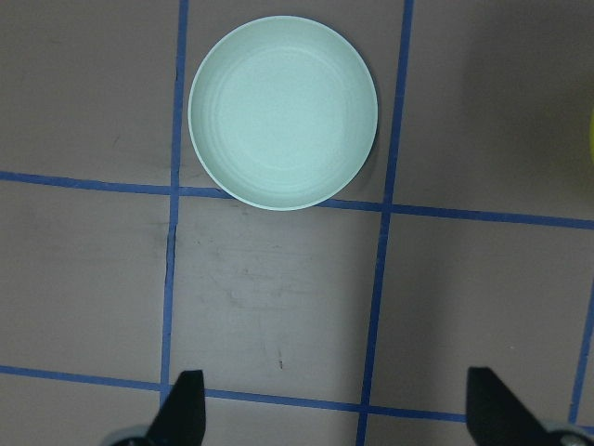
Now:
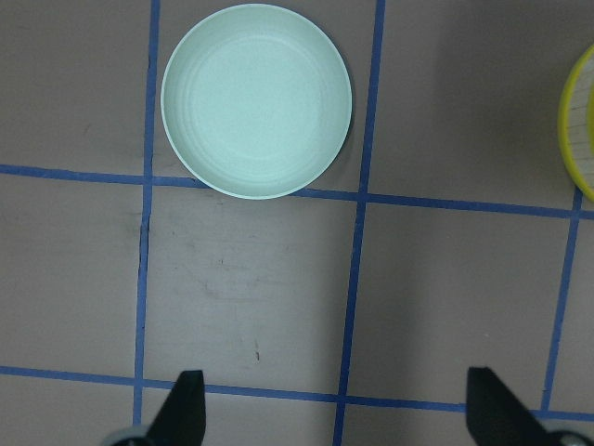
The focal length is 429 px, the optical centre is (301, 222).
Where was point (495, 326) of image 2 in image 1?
[521, 339]
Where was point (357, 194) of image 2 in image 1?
[382, 205]
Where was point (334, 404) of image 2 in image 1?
[356, 414]
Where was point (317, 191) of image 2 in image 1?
[341, 202]
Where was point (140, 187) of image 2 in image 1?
[167, 197]
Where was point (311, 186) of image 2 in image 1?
[335, 197]
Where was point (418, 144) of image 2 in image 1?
[444, 155]
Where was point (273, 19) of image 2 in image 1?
[299, 31]
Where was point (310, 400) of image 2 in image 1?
[332, 409]
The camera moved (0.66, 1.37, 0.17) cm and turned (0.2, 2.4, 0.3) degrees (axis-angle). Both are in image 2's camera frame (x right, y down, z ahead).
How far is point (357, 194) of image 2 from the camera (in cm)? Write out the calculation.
In image 1: (382, 205)
Lens distortion: small
With the camera's turn undone = (382, 205) rotated by (-0.2, -2.4, -0.3) degrees = (363, 206)
Shift in y = 206 - 194 = 12 px
Pixels from centre = 206 - 222 = -16 px
Depth = (focal length * move down - pixels from centre * move ahead) / shift = (429 * 1.37 - (-16) * 0.17) / 12 = (587.73 - (-2.72)) / 12 = 590.45 / 12 = 49.2 cm
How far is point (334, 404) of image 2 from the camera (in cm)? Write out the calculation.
In image 1: (356, 414)
Lens distortion: small
With the camera's turn undone = (356, 414) rotated by (-0.2, -2.4, -0.3) degrees = (339, 415)
Shift in y = 415 - 404 = 11 px
Pixels from centre = 415 - 222 = 193 px
Depth = (focal length * move down - pixels from centre * move ahead) / shift = (429 * 1.37 - 193 * 0.17) / 11 = (587.73 - 32.81) / 11 = 554.92 / 11 = 50.4 cm
